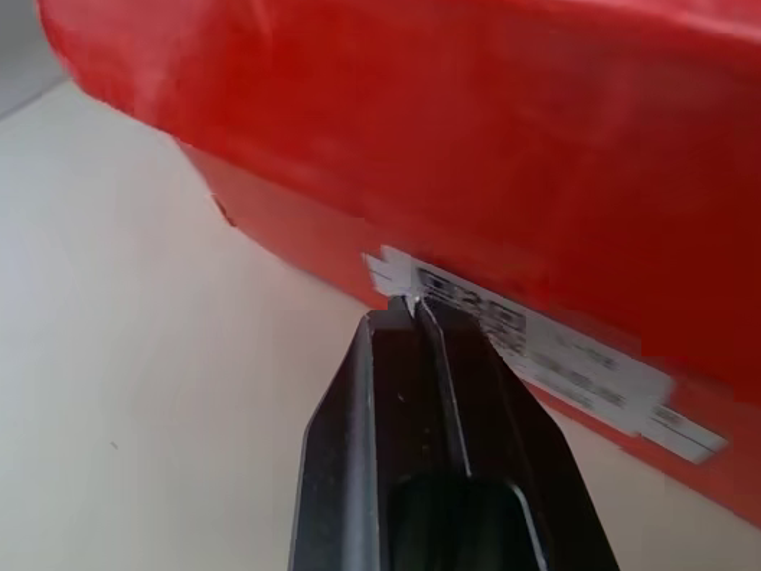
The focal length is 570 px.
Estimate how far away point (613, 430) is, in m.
0.106
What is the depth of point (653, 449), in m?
0.103
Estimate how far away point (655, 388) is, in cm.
8.4
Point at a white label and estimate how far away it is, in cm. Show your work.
Position in the image: (538, 359)
Edge pixels: (368, 265), (724, 443)
Apparent size = √((724 − 368)² + (443 − 265)²) = 398 px
Real size ≈ 6.5 cm
Depth = focal length × real size ÷ apparent size = 570 × 6.5 ÷ 398 = 9.3 cm
